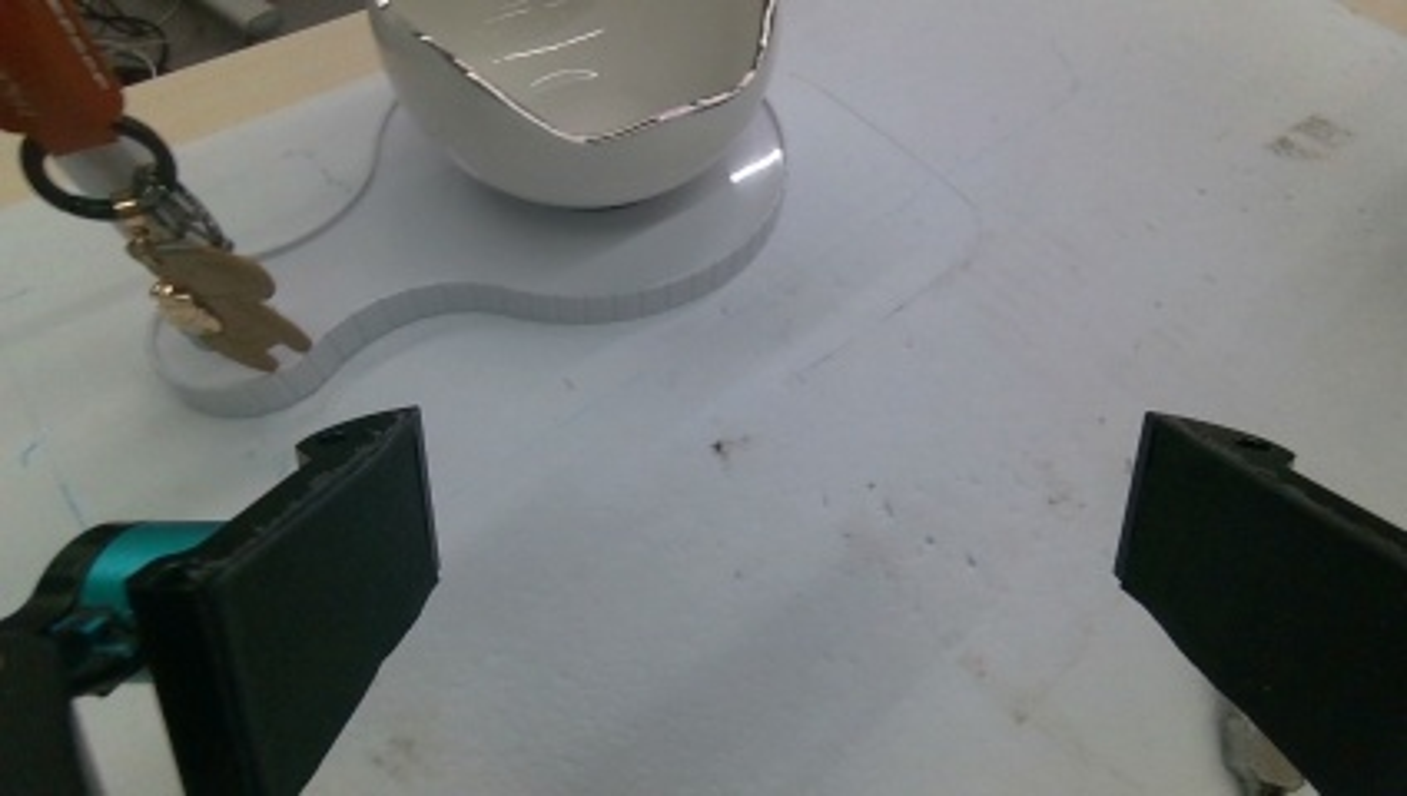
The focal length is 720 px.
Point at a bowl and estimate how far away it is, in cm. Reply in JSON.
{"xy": [582, 97], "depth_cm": 28.5}
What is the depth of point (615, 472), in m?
0.237
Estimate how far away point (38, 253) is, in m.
0.266
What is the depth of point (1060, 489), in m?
0.244
